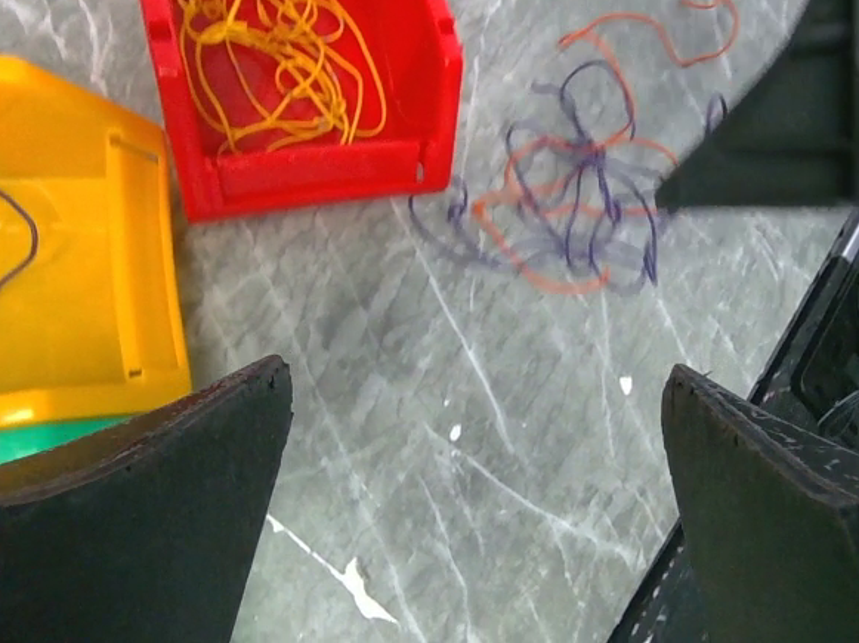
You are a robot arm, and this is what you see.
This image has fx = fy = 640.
Which way, and how far, should the hand shift sideways to be centered on the yellow plastic bin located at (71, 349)?
Left by 17.3 centimeters.
How much approach distance remains between the fingertips and the yellow plastic bin?
Around 6.6 centimeters.
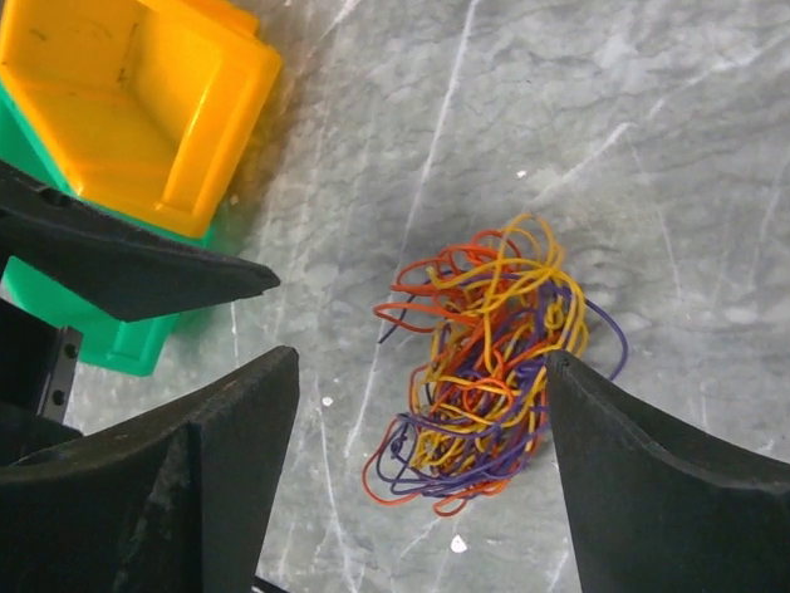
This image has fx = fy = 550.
Which way, and how far, should the hand shift sideways to be centered on the yellow bin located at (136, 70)?
Left by 21.7 centimeters.
How much approach distance remains between the fingertips and the yellow bin?
Around 29.2 centimeters.
